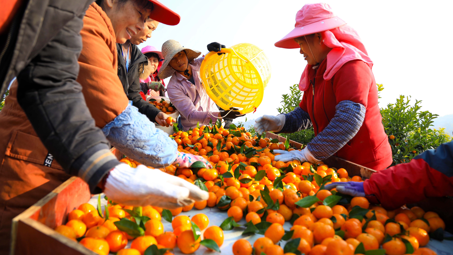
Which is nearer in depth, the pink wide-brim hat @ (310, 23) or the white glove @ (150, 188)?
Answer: The closer one is the white glove.
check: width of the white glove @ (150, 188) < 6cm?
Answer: No.
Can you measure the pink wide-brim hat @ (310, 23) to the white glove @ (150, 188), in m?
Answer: Roughly 1.115m.
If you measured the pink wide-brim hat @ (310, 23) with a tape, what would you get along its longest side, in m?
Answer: It comes to about 0.317m.
